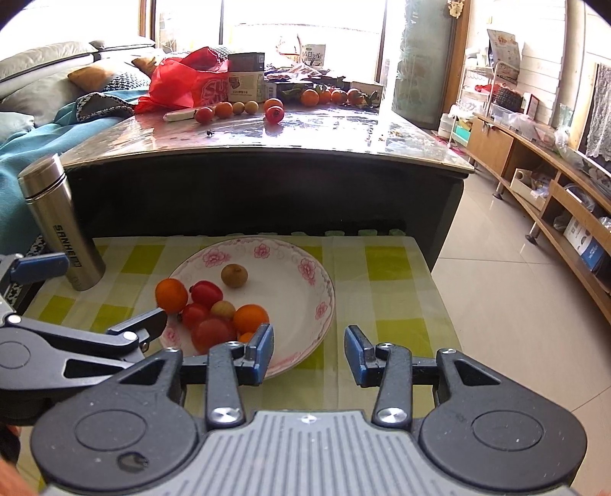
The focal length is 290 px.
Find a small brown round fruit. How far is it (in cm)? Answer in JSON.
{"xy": [234, 274], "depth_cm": 29.9}
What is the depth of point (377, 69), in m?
2.032
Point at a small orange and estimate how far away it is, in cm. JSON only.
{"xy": [170, 293], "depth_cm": 25.0}
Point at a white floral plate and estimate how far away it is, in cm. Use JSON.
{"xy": [287, 281], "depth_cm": 31.4}
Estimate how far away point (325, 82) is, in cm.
63.6
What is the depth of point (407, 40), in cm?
187.5
